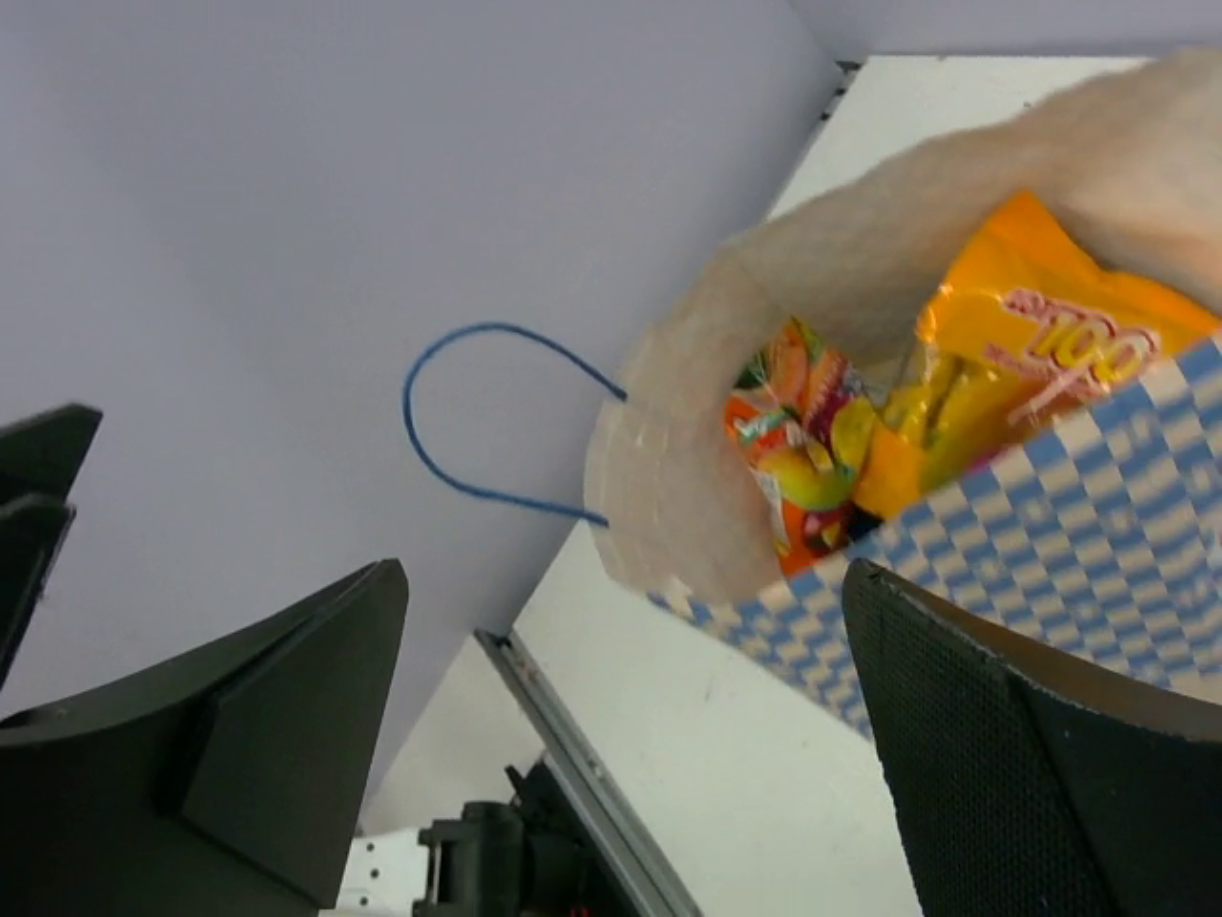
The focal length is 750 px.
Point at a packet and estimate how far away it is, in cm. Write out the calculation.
Pixel: (799, 411)
Opposite edges: (749, 464), (875, 413)
Span in pixels = √((875 - 749)² + (464 - 413)²) = 136 px
Real span ≈ 7.7 cm
Distance = focal length · real span / span in pixels = 750 · 7.7 / 136 = 42.5 cm
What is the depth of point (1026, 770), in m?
0.081
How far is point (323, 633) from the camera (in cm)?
11.0
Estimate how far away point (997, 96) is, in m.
0.610
